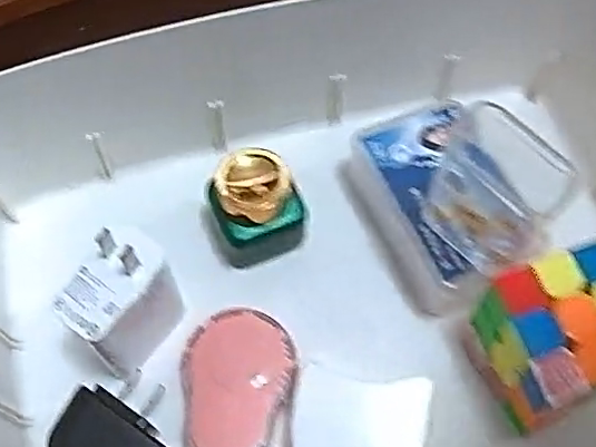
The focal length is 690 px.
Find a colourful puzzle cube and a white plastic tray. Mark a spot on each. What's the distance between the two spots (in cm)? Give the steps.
Colourful puzzle cube: at (557, 328), depth ≈ 24.2 cm
White plastic tray: at (80, 142), depth ≈ 28.5 cm
Offset in the image plane ≈ 21.4 cm
Depth offset = 28.5 − 24.2 = 4.3 cm
Distance = √(offset in the image plane² + depth offset²) = √(21.4² + 4.3²) = 21.8 cm
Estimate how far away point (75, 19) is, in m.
0.806
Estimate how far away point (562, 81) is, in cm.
32.1
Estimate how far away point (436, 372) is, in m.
0.290
